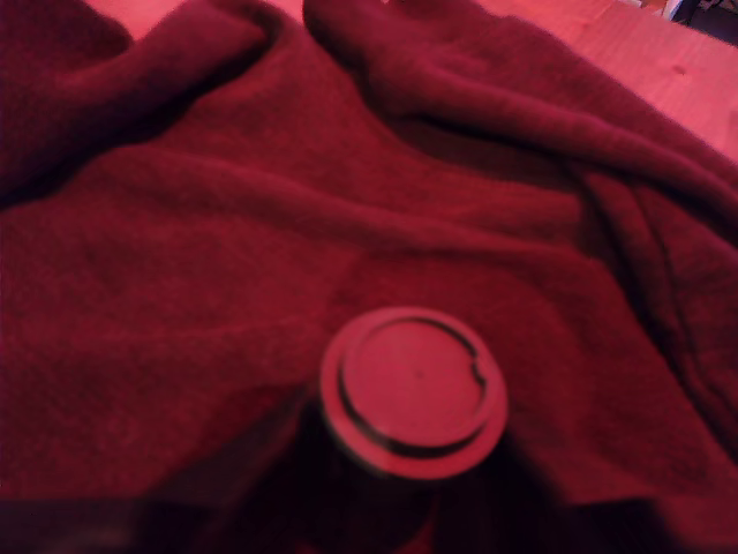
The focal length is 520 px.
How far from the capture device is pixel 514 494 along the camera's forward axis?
9.8cm

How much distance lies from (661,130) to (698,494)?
5.59 inches

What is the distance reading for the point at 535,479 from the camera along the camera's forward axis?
88 mm

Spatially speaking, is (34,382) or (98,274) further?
(98,274)

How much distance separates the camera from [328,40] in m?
0.21

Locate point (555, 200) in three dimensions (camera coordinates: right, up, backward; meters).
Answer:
(0.063, 0.028, -0.180)

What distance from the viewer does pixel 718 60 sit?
321 millimetres

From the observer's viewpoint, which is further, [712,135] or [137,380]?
[712,135]

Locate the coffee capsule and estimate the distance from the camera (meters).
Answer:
(414, 390), 0.093 meters

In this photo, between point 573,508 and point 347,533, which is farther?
point 347,533

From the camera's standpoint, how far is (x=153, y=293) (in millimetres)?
142

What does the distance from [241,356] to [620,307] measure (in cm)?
11.5

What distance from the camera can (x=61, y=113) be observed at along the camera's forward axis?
0.15m

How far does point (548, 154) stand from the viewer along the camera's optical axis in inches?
7.25

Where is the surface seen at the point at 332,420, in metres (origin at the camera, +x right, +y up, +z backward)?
(-0.007, -0.025, -0.092)

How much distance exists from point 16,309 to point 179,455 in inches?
2.32

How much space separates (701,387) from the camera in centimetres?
14.7

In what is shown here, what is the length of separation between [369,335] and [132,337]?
6.8 cm
